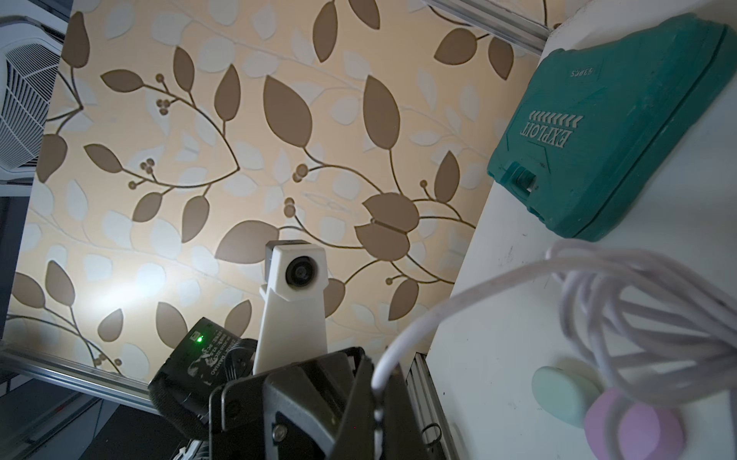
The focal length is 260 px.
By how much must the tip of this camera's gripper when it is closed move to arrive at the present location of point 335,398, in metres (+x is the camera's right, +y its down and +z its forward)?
(-0.023, 0.041, 0.051)

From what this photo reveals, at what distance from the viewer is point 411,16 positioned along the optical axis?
1.807 ft

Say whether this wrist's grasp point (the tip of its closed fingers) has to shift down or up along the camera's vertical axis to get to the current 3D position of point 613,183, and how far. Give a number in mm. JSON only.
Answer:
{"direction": "up", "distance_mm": 87}

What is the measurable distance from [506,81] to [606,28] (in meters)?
0.22

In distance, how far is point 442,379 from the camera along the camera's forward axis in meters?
0.49

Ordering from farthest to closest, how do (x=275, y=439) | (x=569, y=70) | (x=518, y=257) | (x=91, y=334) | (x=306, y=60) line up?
(x=91, y=334) > (x=306, y=60) > (x=518, y=257) > (x=569, y=70) > (x=275, y=439)

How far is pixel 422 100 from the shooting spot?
0.57m

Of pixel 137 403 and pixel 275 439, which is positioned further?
pixel 137 403

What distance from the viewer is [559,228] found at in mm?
270

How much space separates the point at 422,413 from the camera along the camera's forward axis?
0.50 m

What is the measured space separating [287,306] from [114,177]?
0.65 m

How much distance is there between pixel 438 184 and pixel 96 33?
30.68 inches

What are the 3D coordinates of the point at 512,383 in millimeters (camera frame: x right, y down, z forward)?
(171, 183, 321)

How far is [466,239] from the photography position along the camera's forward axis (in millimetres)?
608

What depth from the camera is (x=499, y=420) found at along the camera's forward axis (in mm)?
323

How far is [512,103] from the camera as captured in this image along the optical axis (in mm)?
571

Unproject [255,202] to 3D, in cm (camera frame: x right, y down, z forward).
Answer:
(-27.2, -4.9, 58.9)

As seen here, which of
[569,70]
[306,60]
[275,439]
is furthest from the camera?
[306,60]

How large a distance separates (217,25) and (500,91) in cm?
62.0

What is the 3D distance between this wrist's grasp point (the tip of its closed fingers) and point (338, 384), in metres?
0.07

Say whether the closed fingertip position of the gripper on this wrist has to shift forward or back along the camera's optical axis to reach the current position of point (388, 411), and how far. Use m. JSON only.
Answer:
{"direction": "back", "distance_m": 0.025}

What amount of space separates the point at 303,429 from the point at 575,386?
236 millimetres

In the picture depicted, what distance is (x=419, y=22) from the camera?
1.812ft

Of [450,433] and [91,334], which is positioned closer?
[450,433]

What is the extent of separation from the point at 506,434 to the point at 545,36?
2.170 feet

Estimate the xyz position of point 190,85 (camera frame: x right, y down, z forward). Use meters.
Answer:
(-0.396, -0.281, 0.552)

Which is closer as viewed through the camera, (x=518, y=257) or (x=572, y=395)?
(x=572, y=395)
